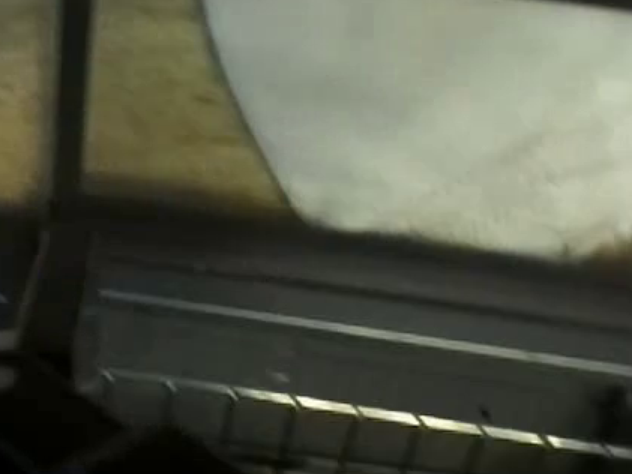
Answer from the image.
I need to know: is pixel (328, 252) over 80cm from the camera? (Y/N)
N

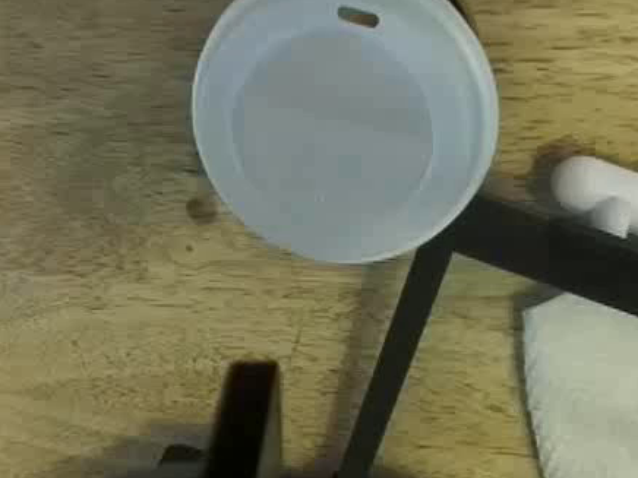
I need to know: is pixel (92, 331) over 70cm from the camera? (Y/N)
N

